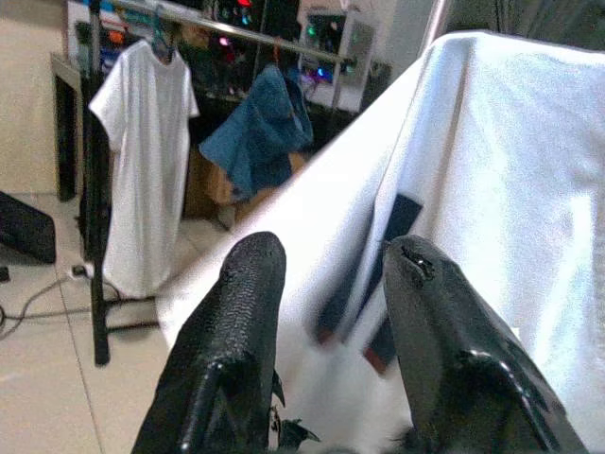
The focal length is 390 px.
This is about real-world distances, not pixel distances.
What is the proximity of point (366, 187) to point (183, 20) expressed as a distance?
999mm

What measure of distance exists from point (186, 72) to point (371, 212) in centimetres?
101.5

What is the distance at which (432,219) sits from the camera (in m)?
0.166

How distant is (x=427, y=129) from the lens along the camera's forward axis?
168 mm

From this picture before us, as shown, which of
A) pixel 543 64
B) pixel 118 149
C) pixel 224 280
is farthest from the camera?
pixel 118 149

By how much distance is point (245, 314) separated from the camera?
65mm

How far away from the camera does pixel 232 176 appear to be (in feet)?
3.114

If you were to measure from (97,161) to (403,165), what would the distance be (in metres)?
1.081

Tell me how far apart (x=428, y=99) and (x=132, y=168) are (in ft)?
2.776

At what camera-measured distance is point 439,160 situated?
6.57 inches

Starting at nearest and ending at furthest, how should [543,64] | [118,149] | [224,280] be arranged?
1. [224,280]
2. [543,64]
3. [118,149]

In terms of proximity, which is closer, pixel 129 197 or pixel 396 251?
pixel 396 251

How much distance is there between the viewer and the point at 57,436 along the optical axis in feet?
2.638

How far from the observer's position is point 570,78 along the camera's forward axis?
5.86 inches

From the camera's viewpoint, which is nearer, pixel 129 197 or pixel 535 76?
pixel 535 76

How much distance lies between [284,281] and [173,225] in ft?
3.456

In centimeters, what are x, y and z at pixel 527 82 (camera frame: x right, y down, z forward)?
(8.8, -5.8, 15.4)

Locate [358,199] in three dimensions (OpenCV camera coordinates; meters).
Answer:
(0.023, -0.012, 0.169)

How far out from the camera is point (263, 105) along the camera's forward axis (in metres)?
1.012

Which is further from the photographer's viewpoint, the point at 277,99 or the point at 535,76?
the point at 277,99

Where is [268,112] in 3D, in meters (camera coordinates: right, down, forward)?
(-0.100, -0.305, 1.026)

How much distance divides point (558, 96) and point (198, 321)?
0.159 meters

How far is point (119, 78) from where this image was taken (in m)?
0.822
